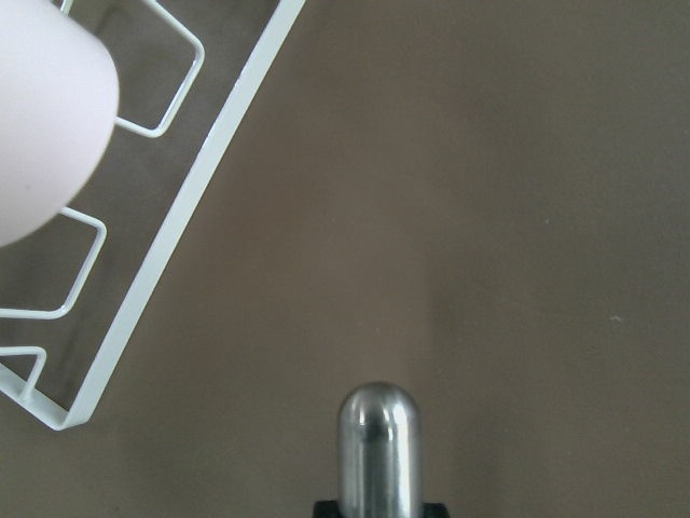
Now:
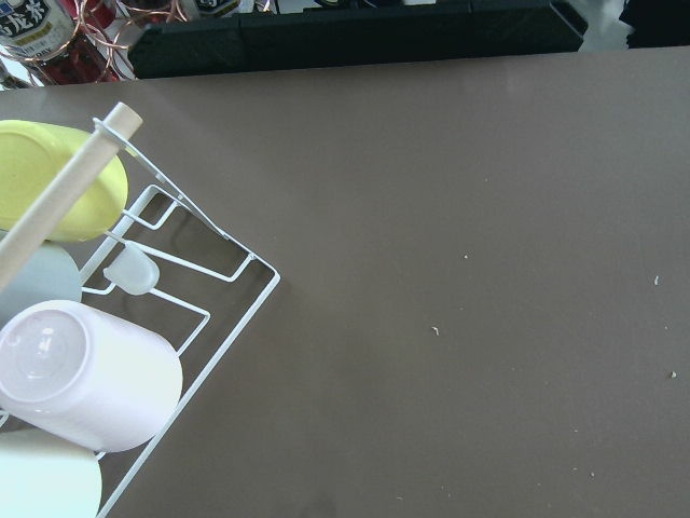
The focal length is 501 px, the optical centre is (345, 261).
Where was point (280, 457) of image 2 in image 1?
[369, 276]
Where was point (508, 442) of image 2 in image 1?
out of view
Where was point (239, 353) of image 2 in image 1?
[270, 113]
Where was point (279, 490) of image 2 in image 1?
[376, 335]
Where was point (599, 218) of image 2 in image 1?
out of view
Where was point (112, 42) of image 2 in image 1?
out of view
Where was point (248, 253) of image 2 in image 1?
out of view
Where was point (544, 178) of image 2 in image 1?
out of view
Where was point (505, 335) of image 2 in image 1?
out of view
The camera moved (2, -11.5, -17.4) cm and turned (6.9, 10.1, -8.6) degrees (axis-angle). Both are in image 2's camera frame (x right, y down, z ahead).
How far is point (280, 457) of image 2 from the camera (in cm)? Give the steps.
Same point in image 1: (369, 276)
Lens distortion: small
Without the rotation = (369, 276) rotated by (-6.9, -10.1, 8.6) degrees = (273, 334)
Shift in y = 334 − 457 = -123 px
Pixels from centre = 334 − 261 = 73 px
Depth = (focal length × move down − pixels from centre × move ahead) ÷ shift = (501 × (-11.5) − 73 × (-17.4)) ÷ (-123) = (-5761.5 − (-1270.2)) ÷ (-123) = -4491.3 ÷ (-123) = 36.5 cm
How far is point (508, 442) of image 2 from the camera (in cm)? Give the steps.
Same point in image 1: out of view, so can't triangulate
Depth ≈ 36.4 cm
